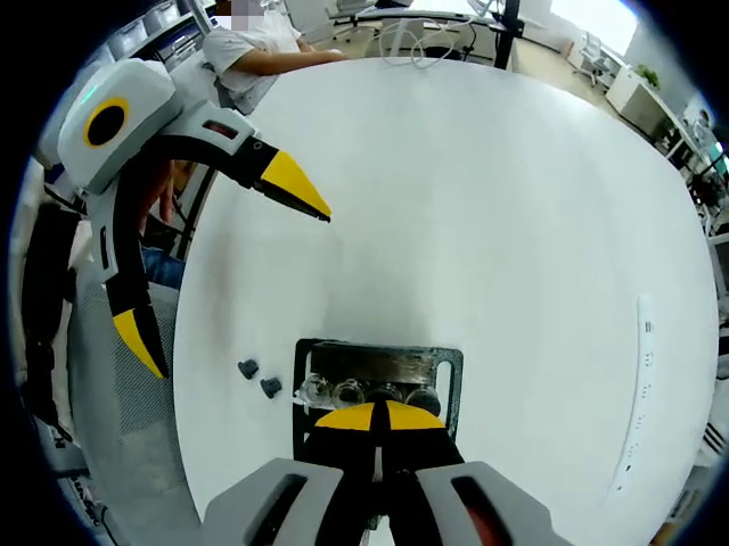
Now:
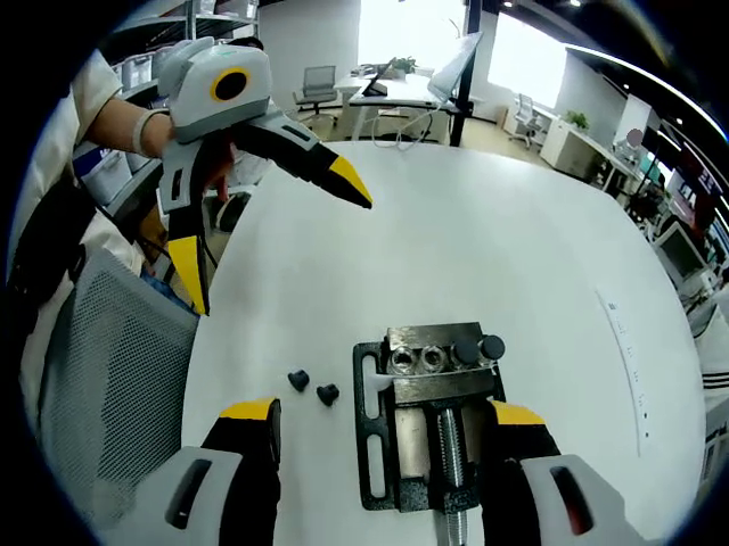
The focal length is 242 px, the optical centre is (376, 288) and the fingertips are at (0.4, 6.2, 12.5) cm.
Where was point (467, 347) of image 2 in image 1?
[392, 393]
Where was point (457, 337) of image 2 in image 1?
[394, 368]
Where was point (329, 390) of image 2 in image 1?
[270, 385]
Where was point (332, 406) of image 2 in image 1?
[273, 399]
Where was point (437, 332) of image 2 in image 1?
[371, 359]
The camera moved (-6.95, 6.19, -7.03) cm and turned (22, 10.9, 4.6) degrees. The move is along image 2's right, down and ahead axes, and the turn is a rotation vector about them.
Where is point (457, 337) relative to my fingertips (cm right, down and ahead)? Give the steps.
Match in image 1: (394, 368)
Lens distortion: small
Corrected for the turn = (394, 368) rotated by (-22, -10.9, -4.6) degrees = (358, 493)
Disparity in y = 493 - 337 = 156 px
Pixels from centre = 493 - 288 = 205 px
Depth = (focal length × move down - pixels from centre × move ahead) / disparity = (242 × 6.19 - 205 × (-7.03)) / 156 = (1497.98 - (-1441.15)) / 156 = 2939.13 / 156 = 18.8 cm
Right of the camera ≈ 6.6 cm
Down from the camera ≈ 4.0 cm
Offset = (right, down, depth) - fingertips = (6.6, 4.0, 18.8) - (0.4, 6.2, 12.5) = (6.2, -2.2, 6.3) cm
Between the fingers? no
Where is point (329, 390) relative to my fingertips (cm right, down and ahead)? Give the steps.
Match in image 1: (270, 385)
Lens distortion: too large to triangulate
Estimated depth ≈ 18.5 cm
Right of the camera ≈ -3.9 cm
Down from the camera ≈ 8.4 cm
Offset = (right, down, depth) - fingertips = (-3.9, 8.4, 18.5) - (0.4, 6.2, 12.5) = (-4.3, 2.2, 6.0) cm
Between the fingers? no
